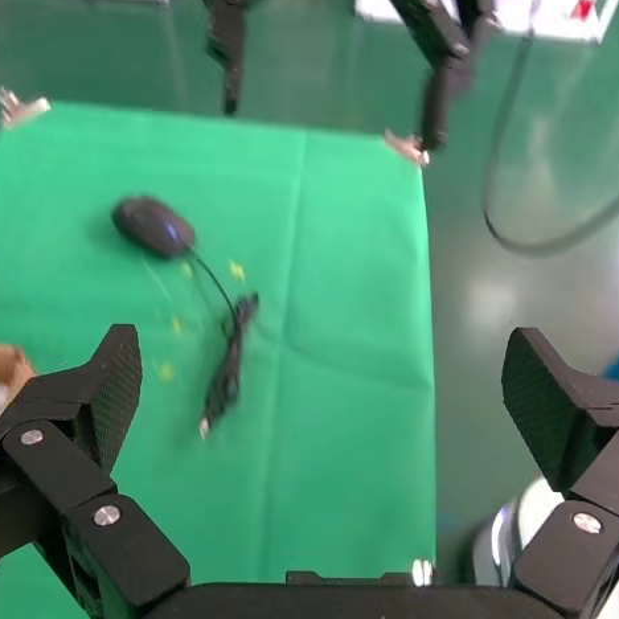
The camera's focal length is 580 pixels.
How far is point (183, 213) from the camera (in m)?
0.691
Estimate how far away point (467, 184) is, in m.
1.778
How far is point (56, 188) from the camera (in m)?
0.705
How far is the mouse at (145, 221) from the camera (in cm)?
66.7
